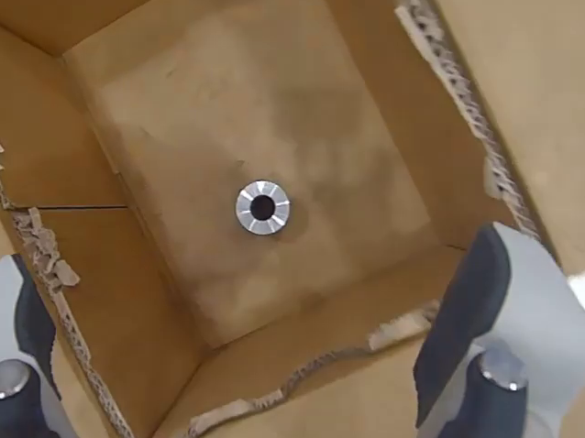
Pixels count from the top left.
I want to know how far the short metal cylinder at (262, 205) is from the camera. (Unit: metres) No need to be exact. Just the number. 0.32
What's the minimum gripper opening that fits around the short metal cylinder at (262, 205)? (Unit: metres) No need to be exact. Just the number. 0.04
